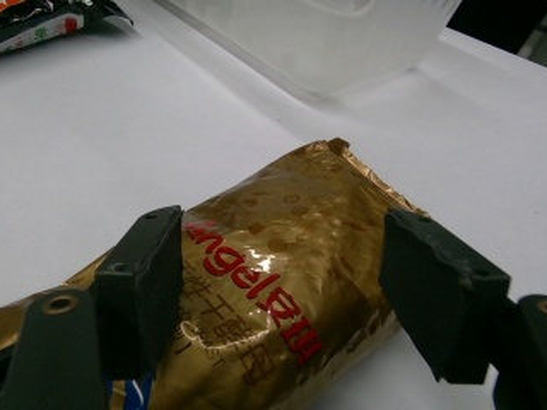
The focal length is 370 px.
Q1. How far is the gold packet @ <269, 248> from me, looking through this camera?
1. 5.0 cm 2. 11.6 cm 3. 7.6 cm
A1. 2. 11.6 cm

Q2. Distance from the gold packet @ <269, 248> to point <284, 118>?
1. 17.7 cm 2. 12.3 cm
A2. 2. 12.3 cm

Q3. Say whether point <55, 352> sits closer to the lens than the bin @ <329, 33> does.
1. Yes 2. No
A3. 1. Yes

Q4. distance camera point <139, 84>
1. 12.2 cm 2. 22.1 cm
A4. 2. 22.1 cm

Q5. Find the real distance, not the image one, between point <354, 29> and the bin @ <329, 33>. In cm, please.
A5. 1.4 cm

